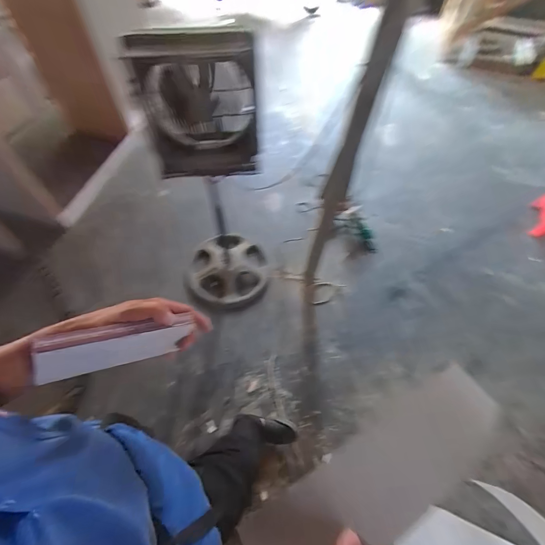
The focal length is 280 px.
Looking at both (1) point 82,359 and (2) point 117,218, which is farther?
(2) point 117,218

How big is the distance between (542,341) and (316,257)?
4.046 ft

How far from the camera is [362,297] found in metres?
1.560

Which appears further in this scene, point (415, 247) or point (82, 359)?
point (415, 247)

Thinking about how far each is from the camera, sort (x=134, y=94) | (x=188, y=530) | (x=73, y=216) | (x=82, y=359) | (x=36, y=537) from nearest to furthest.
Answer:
1. (x=36, y=537)
2. (x=82, y=359)
3. (x=188, y=530)
4. (x=134, y=94)
5. (x=73, y=216)

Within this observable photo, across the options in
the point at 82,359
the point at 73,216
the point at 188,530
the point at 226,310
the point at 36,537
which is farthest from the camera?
the point at 73,216

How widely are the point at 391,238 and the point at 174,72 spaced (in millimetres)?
1469

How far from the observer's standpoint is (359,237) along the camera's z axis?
1728 mm

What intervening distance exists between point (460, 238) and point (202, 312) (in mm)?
1689

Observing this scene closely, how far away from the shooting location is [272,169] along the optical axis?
1901mm

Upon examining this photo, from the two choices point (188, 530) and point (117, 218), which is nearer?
point (188, 530)

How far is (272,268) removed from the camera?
1585 millimetres

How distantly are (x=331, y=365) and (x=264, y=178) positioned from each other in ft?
4.122

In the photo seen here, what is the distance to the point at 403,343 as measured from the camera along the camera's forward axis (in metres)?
1.366

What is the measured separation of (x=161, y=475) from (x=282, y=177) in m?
1.819

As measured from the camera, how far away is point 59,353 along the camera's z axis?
11.83 inches

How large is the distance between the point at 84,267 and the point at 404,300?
2.056 metres

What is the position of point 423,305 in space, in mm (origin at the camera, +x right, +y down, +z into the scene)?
(784, 173, 1489)

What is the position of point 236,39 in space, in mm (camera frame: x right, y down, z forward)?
(-104, -670, 806)

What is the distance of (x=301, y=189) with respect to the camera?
6.685 feet

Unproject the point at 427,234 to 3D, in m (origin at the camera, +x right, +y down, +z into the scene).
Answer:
(1.024, -0.251, 1.892)

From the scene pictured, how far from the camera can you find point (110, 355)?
34.9cm

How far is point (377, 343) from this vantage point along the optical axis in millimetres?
1392
